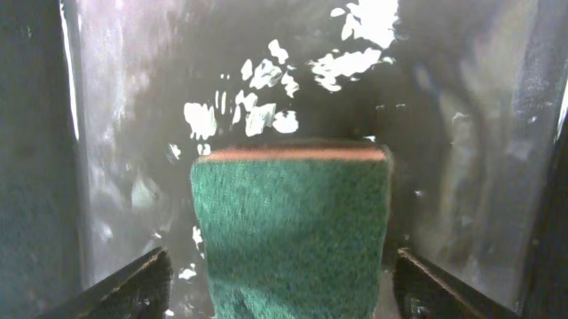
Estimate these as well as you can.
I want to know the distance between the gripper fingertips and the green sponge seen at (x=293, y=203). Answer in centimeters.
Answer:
I'd put it at 2.9 cm.
